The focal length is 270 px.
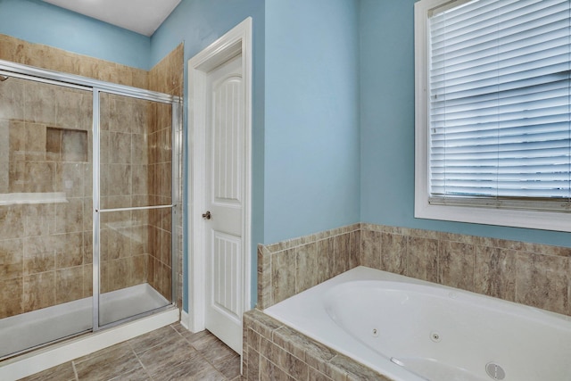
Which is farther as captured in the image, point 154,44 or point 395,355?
point 154,44

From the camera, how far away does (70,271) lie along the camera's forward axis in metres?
2.46

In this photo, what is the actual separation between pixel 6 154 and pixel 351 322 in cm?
287

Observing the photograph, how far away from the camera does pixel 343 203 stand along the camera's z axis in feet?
6.72

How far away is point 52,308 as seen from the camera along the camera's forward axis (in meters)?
2.34

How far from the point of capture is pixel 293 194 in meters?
1.68

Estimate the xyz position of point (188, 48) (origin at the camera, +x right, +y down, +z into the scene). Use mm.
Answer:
(-812, -1189, 2258)

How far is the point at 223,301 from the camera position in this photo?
6.65 ft

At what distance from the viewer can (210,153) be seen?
2.18 meters

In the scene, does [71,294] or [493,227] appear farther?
[71,294]

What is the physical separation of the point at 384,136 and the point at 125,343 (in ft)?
8.24

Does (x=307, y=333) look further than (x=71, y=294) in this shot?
No

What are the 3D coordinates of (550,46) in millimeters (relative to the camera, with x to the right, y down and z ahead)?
(1397, -756, 1417)

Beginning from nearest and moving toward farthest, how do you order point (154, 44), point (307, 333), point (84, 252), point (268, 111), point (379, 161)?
point (307, 333) < point (268, 111) < point (379, 161) < point (84, 252) < point (154, 44)

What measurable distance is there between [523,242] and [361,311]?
3.25ft

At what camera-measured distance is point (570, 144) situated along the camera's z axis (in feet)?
4.48

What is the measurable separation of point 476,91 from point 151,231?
2876 mm

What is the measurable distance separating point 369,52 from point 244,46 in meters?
1.07

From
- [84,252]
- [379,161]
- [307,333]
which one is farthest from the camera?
[84,252]

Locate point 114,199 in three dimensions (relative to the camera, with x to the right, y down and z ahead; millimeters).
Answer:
(-1501, 78, 2365)

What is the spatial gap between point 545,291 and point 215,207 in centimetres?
209

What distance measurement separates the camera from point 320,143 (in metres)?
1.85

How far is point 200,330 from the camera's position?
2191 mm
